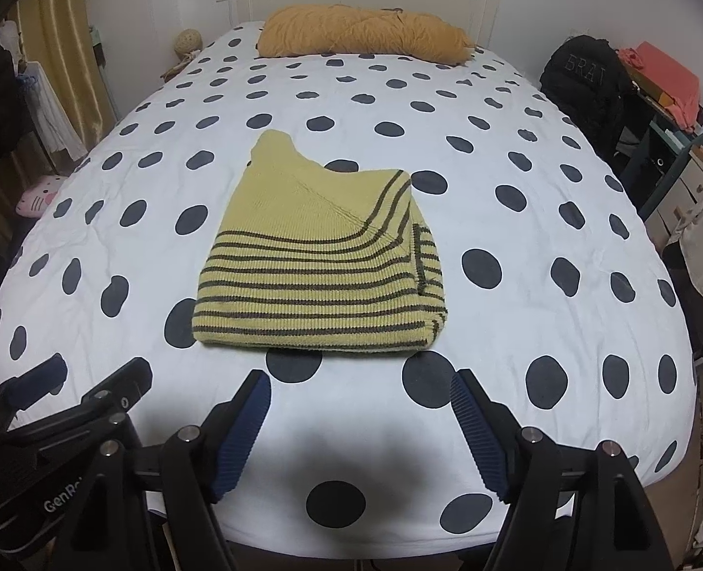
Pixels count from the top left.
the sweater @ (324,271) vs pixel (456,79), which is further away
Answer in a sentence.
Pixel (456,79) lies farther out.

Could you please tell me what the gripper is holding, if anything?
Nothing; the gripper is empty.

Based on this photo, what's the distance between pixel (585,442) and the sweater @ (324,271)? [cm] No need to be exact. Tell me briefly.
About 37 cm, straight-line.

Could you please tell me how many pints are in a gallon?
Eight pints.

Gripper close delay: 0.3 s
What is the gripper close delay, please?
The gripper close delay is 0.3 s.

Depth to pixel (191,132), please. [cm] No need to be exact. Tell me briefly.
About 56 cm from the camera.

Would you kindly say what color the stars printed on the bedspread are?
They're black dots, not stars.

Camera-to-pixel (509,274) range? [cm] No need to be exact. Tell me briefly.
Estimated at 35 cm.

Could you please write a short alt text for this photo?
A folded knit garment lies on a bed in front of open robot gripper fingers.

